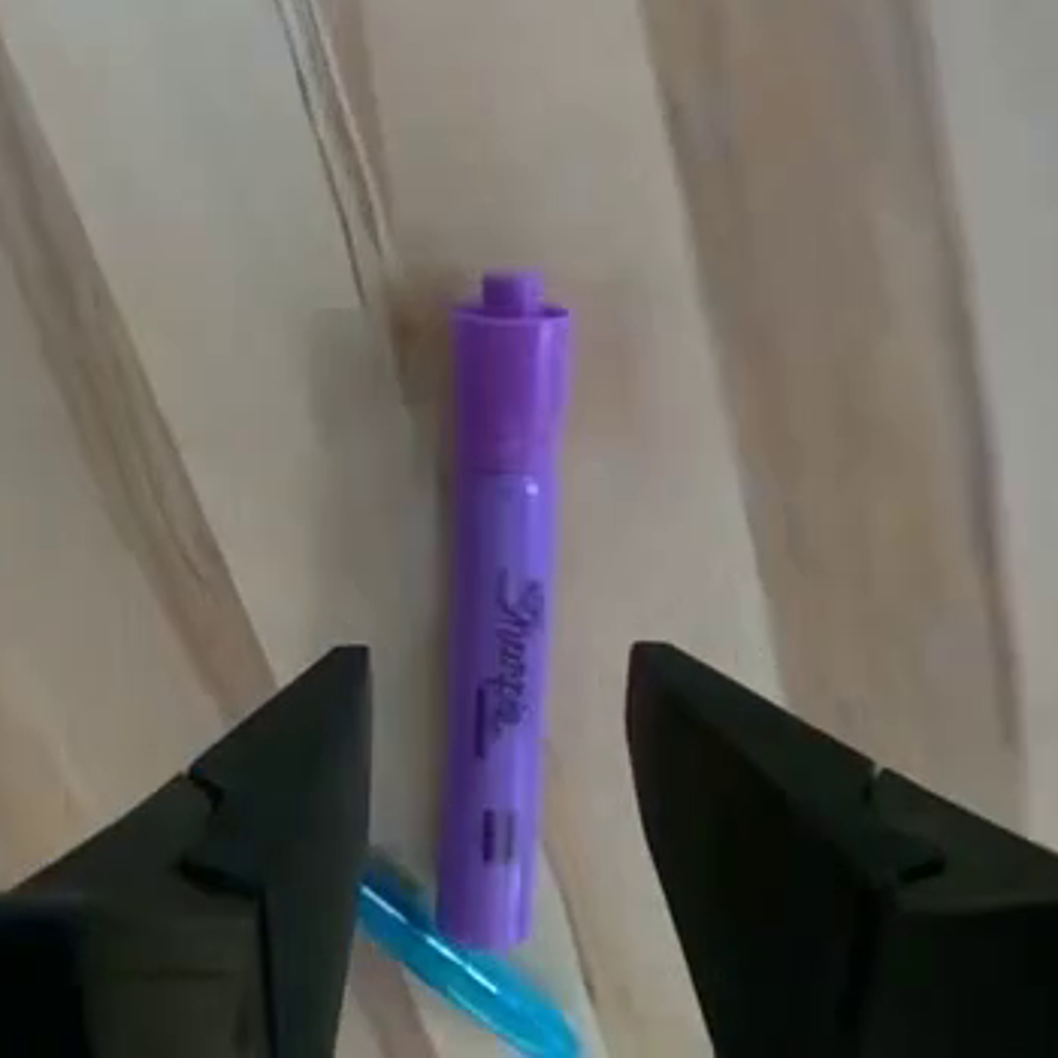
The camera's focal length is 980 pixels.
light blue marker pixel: (460, 968)
